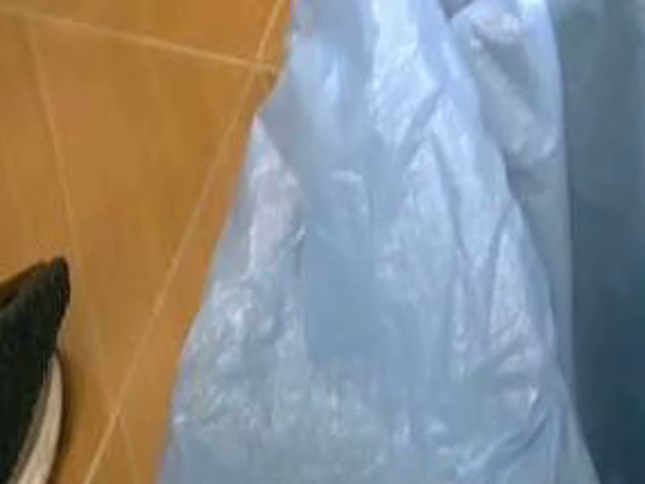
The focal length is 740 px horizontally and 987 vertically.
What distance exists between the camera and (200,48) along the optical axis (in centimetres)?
50.9

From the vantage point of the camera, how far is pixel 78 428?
410 mm

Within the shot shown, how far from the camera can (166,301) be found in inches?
17.02

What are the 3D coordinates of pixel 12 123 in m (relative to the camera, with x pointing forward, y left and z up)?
(0.517, 0.221, 0.063)

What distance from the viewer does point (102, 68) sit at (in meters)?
0.520

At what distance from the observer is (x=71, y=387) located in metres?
0.422

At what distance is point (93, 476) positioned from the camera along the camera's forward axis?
39.7 cm

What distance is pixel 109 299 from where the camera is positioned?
0.441 m

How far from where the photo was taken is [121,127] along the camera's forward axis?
49.4 centimetres

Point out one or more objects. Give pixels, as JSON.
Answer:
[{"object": "bag", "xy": [469, 322]}]

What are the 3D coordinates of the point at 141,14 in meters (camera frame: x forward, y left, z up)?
(0.533, 0.132, 0.124)
